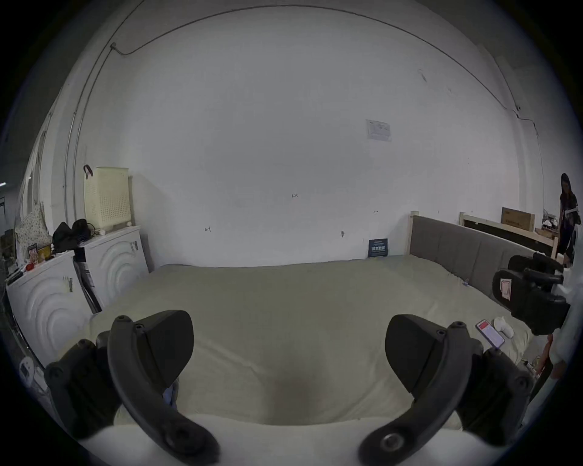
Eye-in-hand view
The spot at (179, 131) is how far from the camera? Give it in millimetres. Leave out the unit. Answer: 982
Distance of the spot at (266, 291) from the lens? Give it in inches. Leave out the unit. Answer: 32.7
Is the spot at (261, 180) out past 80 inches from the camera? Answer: nope
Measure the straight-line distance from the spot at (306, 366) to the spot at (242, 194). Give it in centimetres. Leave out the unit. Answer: 104.5
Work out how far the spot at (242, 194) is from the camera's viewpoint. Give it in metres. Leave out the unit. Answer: 1.121
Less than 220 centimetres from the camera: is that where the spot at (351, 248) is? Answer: yep
